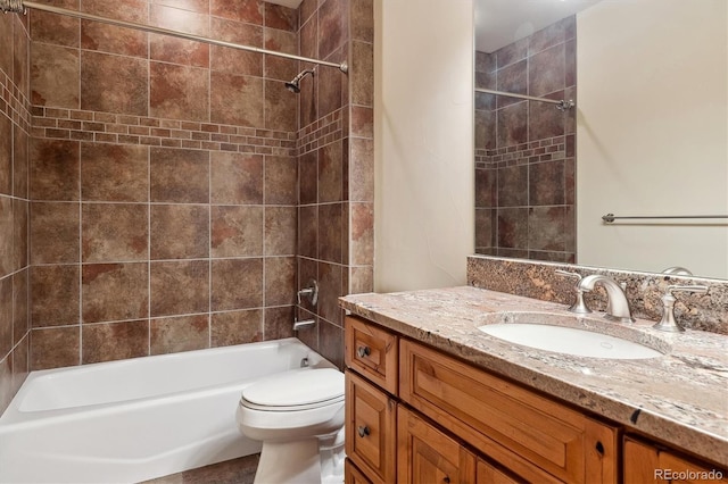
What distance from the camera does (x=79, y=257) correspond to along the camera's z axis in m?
2.21

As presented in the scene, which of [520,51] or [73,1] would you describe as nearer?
[520,51]

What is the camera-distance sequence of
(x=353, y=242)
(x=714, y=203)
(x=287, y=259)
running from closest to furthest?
(x=714, y=203)
(x=353, y=242)
(x=287, y=259)

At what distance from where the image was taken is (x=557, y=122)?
4.62 ft

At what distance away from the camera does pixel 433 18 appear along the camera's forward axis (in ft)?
5.56

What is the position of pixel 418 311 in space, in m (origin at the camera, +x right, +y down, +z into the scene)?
(0.15, 0.20, 1.15)

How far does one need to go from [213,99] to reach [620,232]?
7.51 feet

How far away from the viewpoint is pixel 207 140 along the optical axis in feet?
8.13

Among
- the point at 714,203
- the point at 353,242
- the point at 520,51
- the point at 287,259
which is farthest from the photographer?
the point at 287,259

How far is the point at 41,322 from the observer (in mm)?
2135

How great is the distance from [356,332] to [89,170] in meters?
1.87

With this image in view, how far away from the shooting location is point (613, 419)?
1.90 ft

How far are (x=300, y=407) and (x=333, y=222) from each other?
95cm

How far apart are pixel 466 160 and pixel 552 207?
1.42 feet

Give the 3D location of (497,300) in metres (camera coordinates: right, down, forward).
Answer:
(0.45, 0.20, 1.36)

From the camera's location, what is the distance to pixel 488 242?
5.45ft

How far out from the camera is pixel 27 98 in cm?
204

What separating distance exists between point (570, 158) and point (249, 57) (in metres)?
2.07

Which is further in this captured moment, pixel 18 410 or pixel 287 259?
pixel 287 259

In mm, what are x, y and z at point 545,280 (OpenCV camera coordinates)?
(603, 127, 1346)

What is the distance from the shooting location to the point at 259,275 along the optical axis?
8.68 feet

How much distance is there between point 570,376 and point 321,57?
7.37 ft
